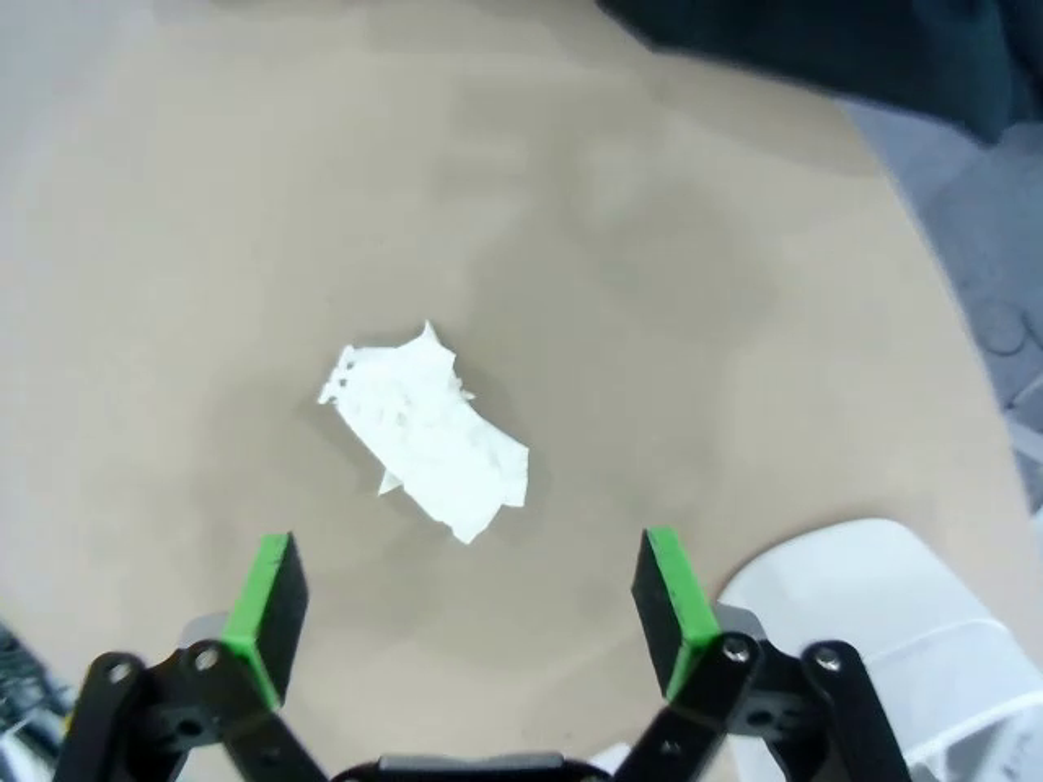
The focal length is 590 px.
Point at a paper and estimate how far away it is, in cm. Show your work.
Pixel: (400, 398)
Opposite edges: (359, 349), (492, 521)
Apparent size = sqrt((492 - 359)**2 + (521 - 349)**2) = 217 px
True size ~ 8.5 cm
Depth = focal length * true size / apparent size = 590 * 8.5 / 217 = 23.1 cm
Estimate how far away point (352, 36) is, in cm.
19.0
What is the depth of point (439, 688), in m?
0.293
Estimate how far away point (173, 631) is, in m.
0.287
